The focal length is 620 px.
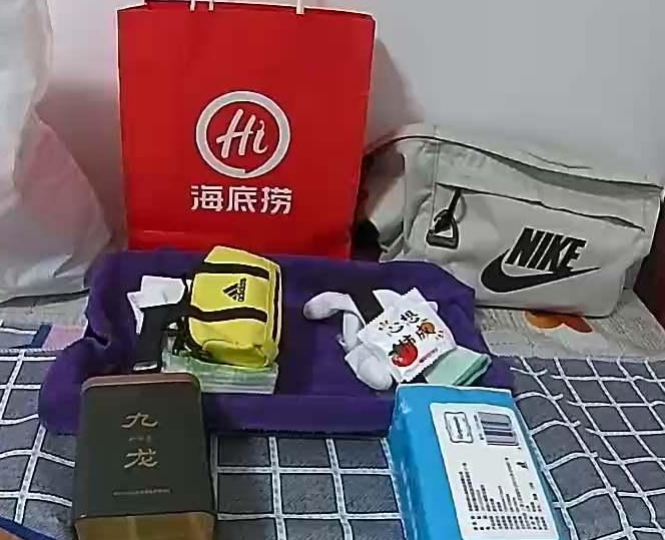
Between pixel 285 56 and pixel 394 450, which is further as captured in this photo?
pixel 285 56

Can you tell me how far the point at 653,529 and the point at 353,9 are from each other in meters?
0.572

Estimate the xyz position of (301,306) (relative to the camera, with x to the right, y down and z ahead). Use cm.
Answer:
(-2.9, 3.5, 59.2)

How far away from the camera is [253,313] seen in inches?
17.59

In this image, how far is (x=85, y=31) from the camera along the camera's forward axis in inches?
23.23

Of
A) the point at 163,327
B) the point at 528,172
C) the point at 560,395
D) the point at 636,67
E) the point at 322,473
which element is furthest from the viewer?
the point at 636,67

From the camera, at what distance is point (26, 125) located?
45.2 cm

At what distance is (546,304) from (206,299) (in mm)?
387

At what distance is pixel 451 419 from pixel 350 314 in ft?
0.549

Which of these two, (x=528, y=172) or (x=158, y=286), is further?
(x=528, y=172)

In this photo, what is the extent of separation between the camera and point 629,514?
1.316 feet

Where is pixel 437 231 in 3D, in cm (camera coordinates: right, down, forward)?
(10.8, -4.1, 62.9)

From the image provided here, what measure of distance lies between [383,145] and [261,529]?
1.383ft

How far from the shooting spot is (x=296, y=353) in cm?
52.7

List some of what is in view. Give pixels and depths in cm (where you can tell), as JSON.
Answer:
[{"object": "yellow pouch", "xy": [232, 307], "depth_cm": 45.1}, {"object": "purple towel", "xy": [325, 395]}, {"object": "dark tin", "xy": [145, 475], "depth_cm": 31.1}, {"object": "red paper bag", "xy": [245, 124], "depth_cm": 55.3}]

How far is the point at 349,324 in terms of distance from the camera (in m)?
0.534

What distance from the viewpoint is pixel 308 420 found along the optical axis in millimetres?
431

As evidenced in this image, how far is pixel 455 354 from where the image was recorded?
49.2cm
